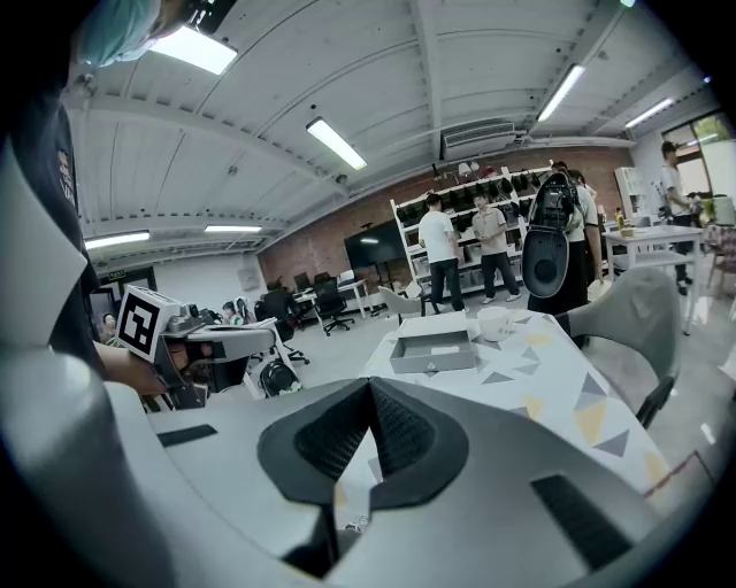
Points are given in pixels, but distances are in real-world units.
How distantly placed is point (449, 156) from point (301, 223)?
12.172 feet

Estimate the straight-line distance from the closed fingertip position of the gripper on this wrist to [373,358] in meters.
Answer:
0.582

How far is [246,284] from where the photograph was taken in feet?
15.585

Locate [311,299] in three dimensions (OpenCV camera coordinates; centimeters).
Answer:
(-141.2, 16.4, 396.7)

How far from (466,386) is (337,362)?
1984 millimetres

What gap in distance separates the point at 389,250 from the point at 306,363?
2.427 metres

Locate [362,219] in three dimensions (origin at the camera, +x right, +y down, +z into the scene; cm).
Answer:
(-18.1, -160.7, 368.1)

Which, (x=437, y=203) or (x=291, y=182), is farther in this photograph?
(x=291, y=182)

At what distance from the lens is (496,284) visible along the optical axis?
2.596 meters

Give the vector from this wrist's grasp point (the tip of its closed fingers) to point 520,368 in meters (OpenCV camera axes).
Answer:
(0.388, 0.141, 0.234)

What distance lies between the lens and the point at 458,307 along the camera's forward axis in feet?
7.271

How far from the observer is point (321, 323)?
3955 millimetres

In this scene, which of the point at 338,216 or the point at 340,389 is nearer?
the point at 340,389

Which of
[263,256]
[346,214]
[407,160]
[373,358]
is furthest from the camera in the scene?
[263,256]

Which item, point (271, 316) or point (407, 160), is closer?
point (271, 316)

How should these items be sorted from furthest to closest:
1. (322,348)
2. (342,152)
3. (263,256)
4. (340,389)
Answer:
1. (263,256)
2. (322,348)
3. (342,152)
4. (340,389)

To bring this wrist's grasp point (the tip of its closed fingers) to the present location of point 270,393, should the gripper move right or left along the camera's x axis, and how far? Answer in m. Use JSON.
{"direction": "left", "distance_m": 0.946}

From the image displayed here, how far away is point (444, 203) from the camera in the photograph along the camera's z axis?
259.6cm

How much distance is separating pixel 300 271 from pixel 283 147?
3219mm

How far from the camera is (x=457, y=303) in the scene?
2202 mm

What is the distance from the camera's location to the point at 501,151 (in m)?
2.357

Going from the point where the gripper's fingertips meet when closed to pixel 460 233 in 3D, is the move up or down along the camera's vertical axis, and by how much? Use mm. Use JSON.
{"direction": "up", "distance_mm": 1027}

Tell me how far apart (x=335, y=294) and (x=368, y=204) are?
207.4 centimetres

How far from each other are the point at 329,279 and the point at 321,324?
3.699ft

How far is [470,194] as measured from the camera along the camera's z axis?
2398 millimetres

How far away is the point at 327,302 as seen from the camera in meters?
3.465

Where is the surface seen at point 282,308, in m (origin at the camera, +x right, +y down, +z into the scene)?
(-1.212, 0.221, 2.219)
